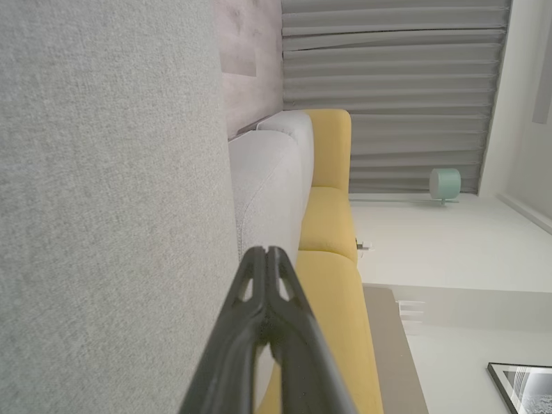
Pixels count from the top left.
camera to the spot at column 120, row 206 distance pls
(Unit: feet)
0.6
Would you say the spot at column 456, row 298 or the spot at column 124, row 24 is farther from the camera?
spot at column 456, row 298
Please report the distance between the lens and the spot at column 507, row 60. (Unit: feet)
10.4
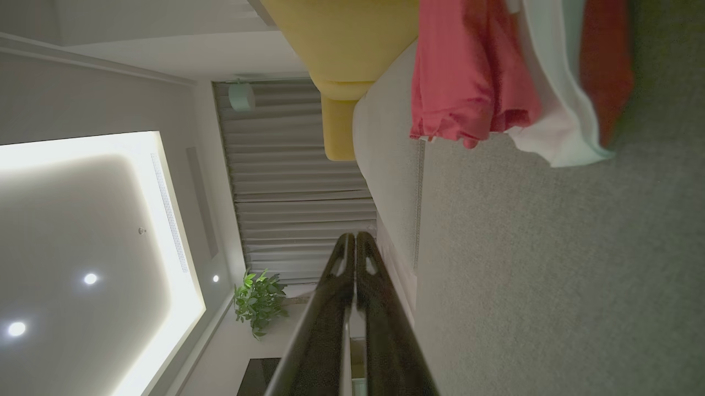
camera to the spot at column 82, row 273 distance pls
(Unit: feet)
6.8
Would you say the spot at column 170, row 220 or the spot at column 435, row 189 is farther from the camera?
spot at column 170, row 220
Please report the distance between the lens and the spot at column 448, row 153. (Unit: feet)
0.9
